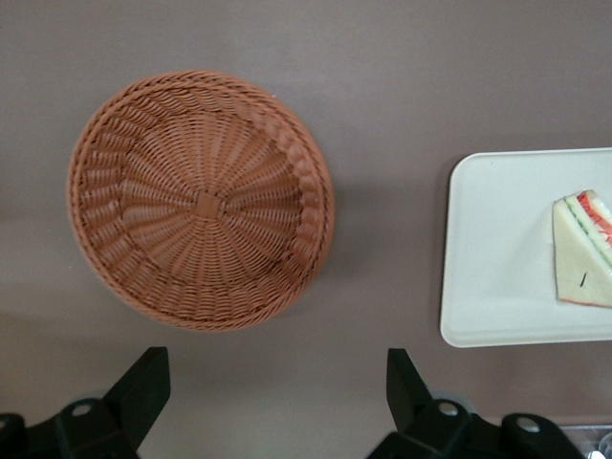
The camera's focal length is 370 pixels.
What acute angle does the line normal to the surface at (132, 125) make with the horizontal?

roughly 32°

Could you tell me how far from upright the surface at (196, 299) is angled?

roughly 39°

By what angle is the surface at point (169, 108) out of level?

roughly 58°

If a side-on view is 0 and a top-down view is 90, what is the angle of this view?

roughly 74°

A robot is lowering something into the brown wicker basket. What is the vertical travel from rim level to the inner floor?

roughly 5 cm

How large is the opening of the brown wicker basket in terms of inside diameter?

roughly 27 cm

